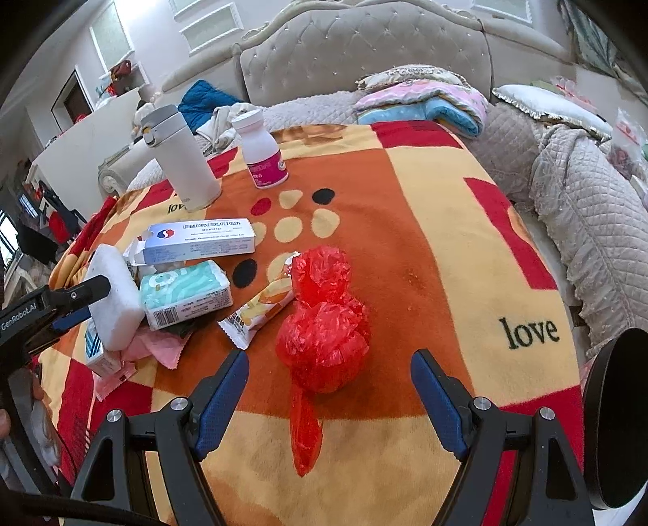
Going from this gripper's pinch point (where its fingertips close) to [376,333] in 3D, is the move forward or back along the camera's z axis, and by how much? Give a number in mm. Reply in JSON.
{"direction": "forward", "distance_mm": 33}

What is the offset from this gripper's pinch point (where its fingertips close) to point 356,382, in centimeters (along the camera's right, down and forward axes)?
(1.8, 2.2, 1.8)

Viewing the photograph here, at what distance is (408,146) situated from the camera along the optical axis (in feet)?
1.013

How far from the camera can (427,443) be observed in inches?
4.39

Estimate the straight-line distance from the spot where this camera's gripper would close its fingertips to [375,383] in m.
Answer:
0.039

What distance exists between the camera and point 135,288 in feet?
0.570

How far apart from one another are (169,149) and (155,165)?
1.251 metres

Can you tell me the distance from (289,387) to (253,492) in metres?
0.081

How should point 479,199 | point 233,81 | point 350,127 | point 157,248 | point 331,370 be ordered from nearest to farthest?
point 331,370
point 157,248
point 479,199
point 350,127
point 233,81

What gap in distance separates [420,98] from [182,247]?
33.71 inches

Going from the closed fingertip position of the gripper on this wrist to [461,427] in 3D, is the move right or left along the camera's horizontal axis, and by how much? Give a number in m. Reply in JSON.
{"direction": "right", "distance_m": 0.042}

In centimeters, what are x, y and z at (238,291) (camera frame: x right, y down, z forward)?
(-7.8, 0.4, 21.5)

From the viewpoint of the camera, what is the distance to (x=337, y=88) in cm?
105.9

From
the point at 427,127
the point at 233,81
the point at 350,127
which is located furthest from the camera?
the point at 233,81

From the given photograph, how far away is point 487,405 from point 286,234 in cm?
22.2

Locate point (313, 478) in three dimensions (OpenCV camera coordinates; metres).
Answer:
(-0.008, 0.114, 0.117)

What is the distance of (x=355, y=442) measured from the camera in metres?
0.125

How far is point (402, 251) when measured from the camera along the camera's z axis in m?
0.194

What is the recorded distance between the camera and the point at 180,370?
18.1cm

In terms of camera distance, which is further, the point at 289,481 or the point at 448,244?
the point at 448,244

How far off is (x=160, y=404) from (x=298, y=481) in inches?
5.39

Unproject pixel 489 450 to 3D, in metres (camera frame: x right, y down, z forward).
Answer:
(0.046, 0.046, 0.048)

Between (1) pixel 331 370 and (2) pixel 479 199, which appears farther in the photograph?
(2) pixel 479 199

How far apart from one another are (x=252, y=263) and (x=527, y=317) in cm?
24.3

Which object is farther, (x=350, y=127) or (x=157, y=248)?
(x=350, y=127)

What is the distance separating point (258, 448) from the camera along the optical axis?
0.441 feet

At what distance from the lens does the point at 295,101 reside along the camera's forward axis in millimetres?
1049
